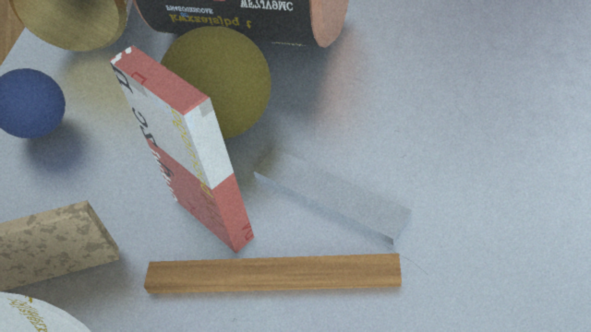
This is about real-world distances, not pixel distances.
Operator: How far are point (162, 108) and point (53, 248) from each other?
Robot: About 8.7 cm
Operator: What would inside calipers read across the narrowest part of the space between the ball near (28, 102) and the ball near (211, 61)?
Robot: About 5.8 cm
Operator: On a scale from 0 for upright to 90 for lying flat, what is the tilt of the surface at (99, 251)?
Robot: About 0 degrees
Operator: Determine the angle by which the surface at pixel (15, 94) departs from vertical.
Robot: About 55 degrees
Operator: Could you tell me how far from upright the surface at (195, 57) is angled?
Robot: About 67 degrees
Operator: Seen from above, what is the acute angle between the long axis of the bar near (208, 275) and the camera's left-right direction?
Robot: About 2 degrees
